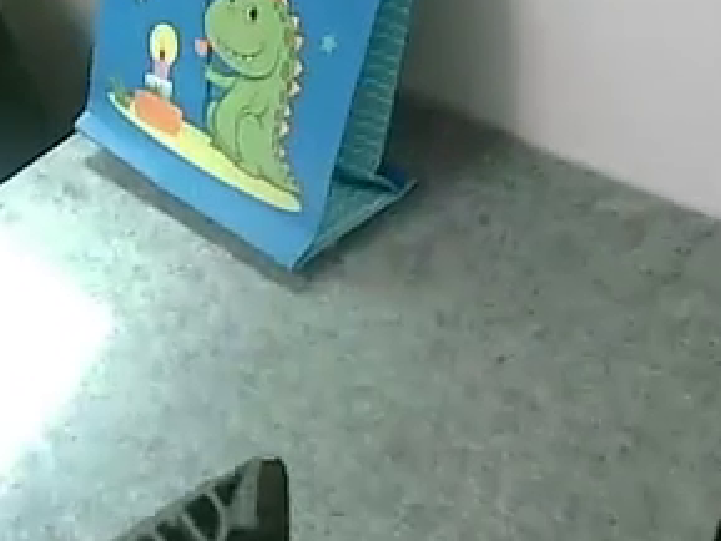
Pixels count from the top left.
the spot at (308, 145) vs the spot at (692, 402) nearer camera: spot at (692, 402)
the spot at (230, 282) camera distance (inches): 21.7
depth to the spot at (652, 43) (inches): 19.5
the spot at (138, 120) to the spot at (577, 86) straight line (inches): 9.2
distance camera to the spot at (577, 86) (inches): 21.3
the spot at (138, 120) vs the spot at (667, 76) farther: spot at (138, 120)
